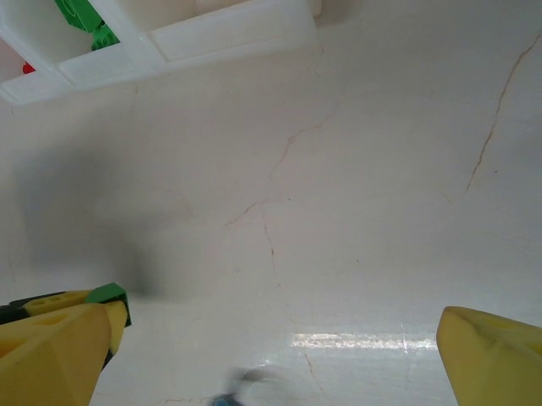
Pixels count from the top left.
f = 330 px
Can you tell me whether pixel (282,62) or pixel (415,135) is closer to the camera?
Answer: Pixel (415,135)
How long would a straight line from pixel (334,271) to pixel (287,359) be (cm)?
Answer: ~7.7 centimeters
Farther one, pixel (334,271) or pixel (222,82)?
Answer: Pixel (222,82)
Estimate the camera's range to pixel (342,376). Measure in cm.
Answer: ~20.7 centimeters
How far is pixel (319,385) from where the picture was taken (cm)?
Answer: ~21.7 centimeters
Give the 3D distance separating pixel (342,376) and pixel (282,62). Measure in cm.
Answer: ~20.2 centimeters
